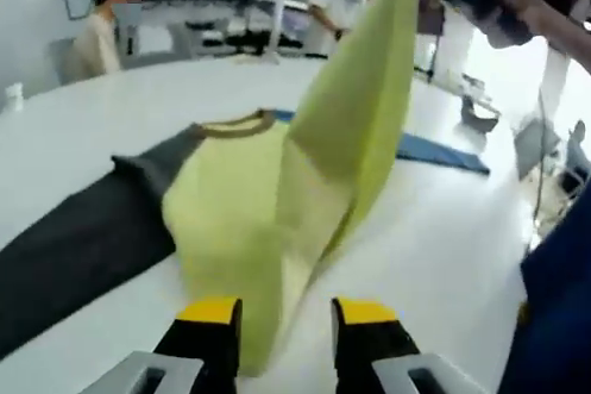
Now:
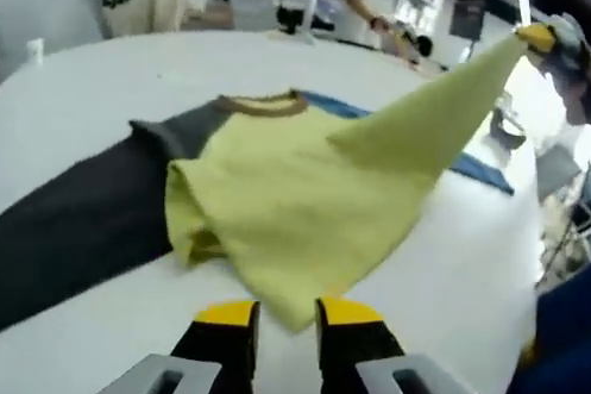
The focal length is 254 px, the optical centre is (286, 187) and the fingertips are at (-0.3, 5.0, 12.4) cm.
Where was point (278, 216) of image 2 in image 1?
[249, 231]
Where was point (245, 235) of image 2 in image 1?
[221, 253]
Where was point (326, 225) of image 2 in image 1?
[293, 233]
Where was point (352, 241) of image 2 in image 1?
[319, 243]
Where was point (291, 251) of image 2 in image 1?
[265, 261]
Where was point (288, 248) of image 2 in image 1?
[261, 258]
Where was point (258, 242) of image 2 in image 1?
[234, 258]
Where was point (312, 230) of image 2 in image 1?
[281, 239]
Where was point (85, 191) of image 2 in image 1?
[75, 223]
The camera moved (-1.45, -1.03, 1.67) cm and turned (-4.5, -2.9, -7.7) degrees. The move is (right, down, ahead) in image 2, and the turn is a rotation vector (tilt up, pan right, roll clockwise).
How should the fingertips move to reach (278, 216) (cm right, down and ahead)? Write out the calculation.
Match in image 1: (249, 231)
Lens distortion: small
With the camera's turn undone = (249, 231) rotated by (4.5, 2.9, 7.7) degrees = (258, 206)
Parallax in x = 258 − 278 = -20 px
Pixels from centre = 258 − 286 = -28 px
Depth = (focal length × move right − pixels from centre × move ahead) ÷ parallax = (254 × (-1.45) − (-28) × 1.67) ÷ (-20) = (-368.3 − (-46.76)) ÷ (-20) = -321.54 ÷ (-20) = 16.1 cm
Right of the camera = (x − centre x) × depth ÷ focal length = (278 − 286) × 16.1 ÷ 254 = -0.5 cm
Down from the camera = (y − centre y) × depth ÷ focal length = (216 − 187) × 16.1 ÷ 254 = 1.8 cm
From the fingertips = (right, down, depth) − fingertips = (-0.5, 1.8, 16.1) − (-0.3, 5.0, 12.4) = (-0.2, -3.2, 3.7) cm
Would the fingertips close on that exact spot? no
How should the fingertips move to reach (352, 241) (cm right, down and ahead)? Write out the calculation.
Match in image 1: (319, 243)
Lens distortion: too large to triangulate
Depth ≈ 18.1 cm
Right of the camera ≈ 4.9 cm
Down from the camera ≈ 4.0 cm
From the fingertips = (right, down, depth) − fingertips = (4.9, 4.0, 18.1) − (-0.3, 5.0, 12.4) = (5.2, -1.0, 5.7) cm
Would the fingertips close on that exact spot? no
